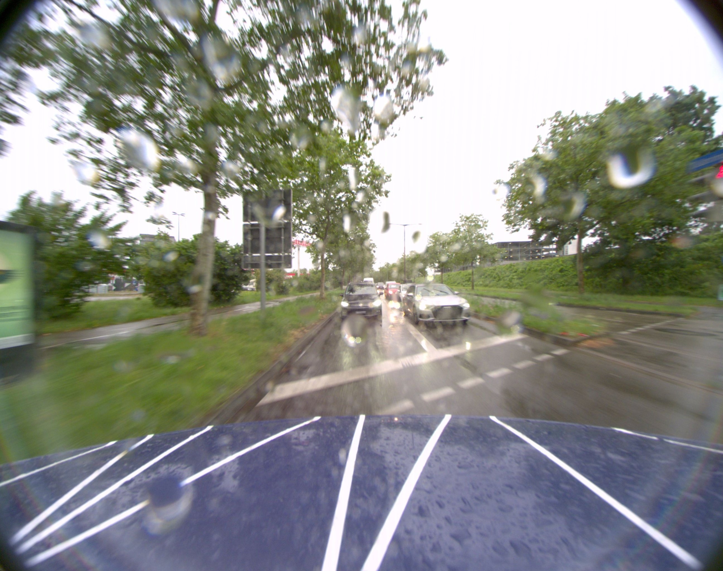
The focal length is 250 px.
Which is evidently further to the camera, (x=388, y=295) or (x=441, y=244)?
(x=441, y=244)

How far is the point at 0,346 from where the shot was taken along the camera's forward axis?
12.0ft

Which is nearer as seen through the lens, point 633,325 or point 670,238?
point 633,325

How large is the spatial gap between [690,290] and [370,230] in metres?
30.3

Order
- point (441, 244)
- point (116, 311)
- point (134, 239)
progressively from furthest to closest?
point (441, 244) → point (116, 311) → point (134, 239)

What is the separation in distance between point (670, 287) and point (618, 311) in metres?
15.8

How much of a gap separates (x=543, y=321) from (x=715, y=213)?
4.04m

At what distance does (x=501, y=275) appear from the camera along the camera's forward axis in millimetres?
53325

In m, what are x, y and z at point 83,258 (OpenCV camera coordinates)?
(-10.15, -1.07, 9.21)

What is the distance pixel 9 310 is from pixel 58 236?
8.37 m

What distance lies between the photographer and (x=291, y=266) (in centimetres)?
917

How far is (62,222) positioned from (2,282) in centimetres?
887

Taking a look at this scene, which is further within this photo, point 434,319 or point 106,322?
point 106,322

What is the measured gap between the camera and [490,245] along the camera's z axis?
3491 cm

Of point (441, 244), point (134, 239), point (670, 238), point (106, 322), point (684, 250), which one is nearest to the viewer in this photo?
point (106, 322)

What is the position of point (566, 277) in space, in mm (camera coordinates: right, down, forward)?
(28516, -1522, 35585)

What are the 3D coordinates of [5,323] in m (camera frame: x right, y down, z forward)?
(-5.23, 0.51, 3.72)

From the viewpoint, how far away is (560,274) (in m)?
37.1

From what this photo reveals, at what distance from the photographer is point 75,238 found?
9.12 meters

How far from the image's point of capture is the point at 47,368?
445cm

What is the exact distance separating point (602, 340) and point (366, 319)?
7.71 m

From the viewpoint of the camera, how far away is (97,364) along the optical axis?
14.1ft

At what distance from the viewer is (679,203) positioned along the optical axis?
14.2 m
